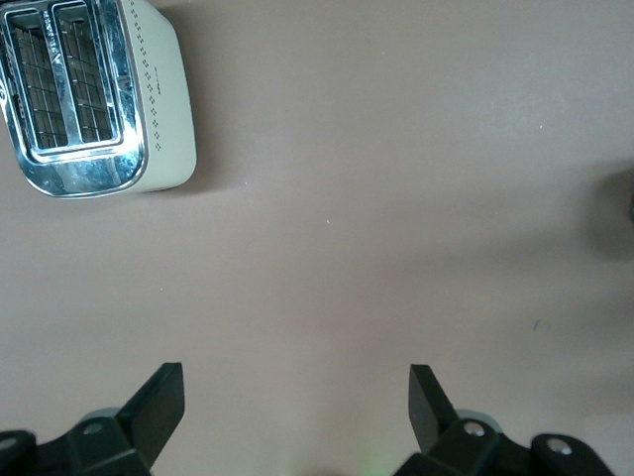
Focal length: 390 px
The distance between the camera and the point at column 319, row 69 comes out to 55.4 cm.
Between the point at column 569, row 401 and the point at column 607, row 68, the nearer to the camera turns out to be the point at column 607, row 68.
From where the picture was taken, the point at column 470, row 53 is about 54.2 cm away.
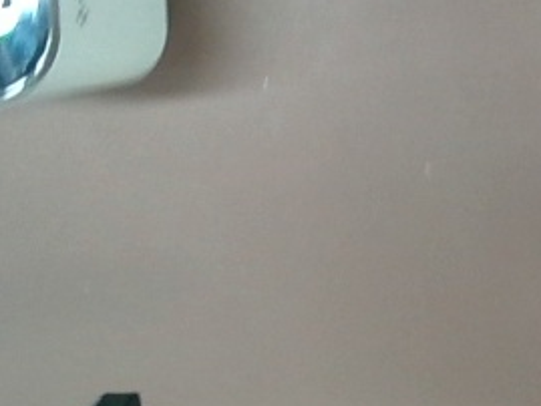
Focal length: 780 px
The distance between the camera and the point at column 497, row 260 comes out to 57.8 cm.
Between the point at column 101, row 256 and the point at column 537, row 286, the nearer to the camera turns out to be the point at column 537, row 286.
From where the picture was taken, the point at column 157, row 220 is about 64.5 cm away.
